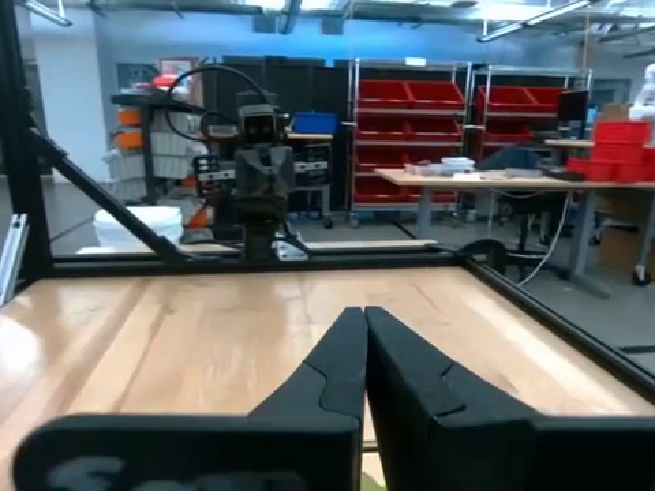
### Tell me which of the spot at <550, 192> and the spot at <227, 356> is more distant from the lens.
the spot at <550, 192>

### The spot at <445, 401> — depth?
about 6 cm

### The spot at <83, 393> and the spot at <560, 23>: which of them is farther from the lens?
the spot at <560, 23>

